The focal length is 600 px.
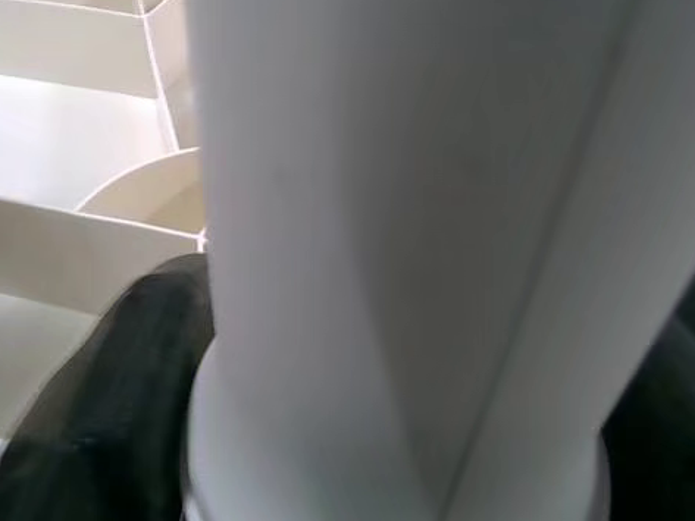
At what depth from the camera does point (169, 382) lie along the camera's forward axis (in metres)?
0.06

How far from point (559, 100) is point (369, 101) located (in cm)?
1.4

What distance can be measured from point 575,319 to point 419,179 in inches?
0.87

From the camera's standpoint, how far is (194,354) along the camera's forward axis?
65 mm

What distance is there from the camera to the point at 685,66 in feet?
0.14

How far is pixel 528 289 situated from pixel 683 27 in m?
0.02

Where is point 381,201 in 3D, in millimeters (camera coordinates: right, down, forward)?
(3, -5, 48)

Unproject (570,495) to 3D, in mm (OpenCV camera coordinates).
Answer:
(22, 23, 61)

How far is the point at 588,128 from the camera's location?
0.04 m

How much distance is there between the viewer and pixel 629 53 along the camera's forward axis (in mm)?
42

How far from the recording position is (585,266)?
53mm

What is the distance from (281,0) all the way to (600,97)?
2.4 cm

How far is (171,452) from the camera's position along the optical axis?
5.9 cm

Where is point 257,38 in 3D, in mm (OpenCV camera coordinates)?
(-7, -17, 45)

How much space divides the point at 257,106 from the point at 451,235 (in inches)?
0.75

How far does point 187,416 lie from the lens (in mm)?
62

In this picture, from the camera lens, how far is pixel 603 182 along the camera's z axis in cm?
4.8

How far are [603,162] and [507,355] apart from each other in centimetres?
2.0
